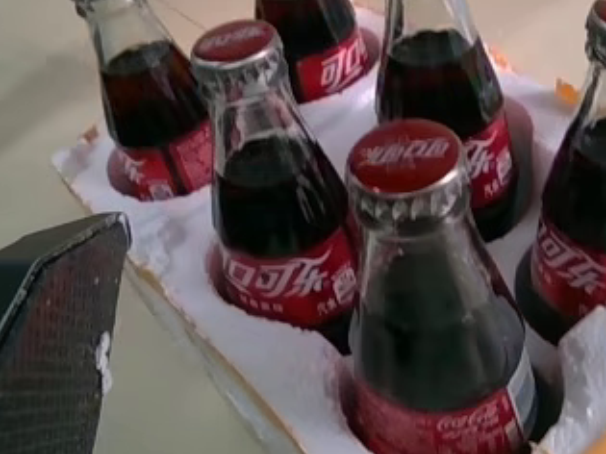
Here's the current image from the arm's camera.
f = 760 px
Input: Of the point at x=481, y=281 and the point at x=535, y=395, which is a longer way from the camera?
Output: the point at x=535, y=395
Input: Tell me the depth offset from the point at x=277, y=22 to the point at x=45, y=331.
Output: -26.2 cm
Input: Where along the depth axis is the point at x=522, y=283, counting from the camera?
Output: 26.9 cm
